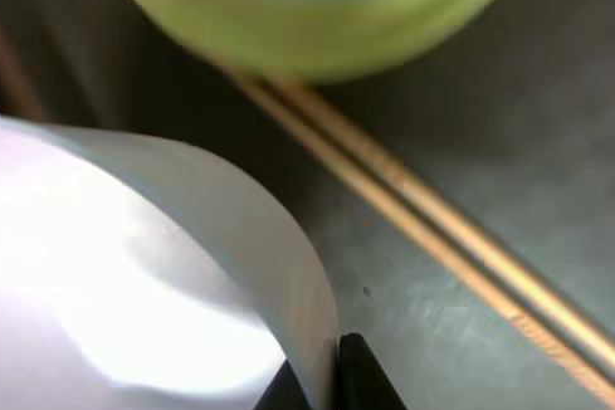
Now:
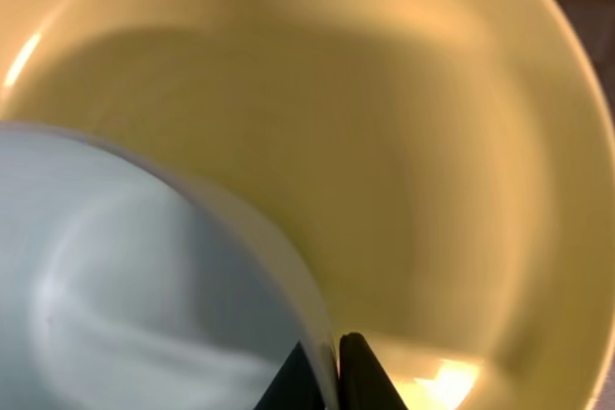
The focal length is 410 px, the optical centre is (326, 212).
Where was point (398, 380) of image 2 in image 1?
out of view
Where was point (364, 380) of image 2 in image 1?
on the gripper
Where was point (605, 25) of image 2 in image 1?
out of view
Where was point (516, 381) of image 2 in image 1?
out of view
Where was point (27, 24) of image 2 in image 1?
out of view
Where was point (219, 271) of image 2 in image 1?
out of view
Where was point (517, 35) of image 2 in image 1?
out of view
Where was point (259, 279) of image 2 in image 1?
out of view
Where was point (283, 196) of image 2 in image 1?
out of view
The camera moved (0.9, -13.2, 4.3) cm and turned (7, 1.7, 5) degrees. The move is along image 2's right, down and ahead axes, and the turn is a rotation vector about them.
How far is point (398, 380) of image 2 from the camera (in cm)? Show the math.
Match in image 1: out of view, so can't triangulate
Depth ~ 11.4 cm
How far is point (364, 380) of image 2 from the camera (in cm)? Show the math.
Match in image 1: it moves with the camera, so can't triangulate
Depth ~ 7.0 cm
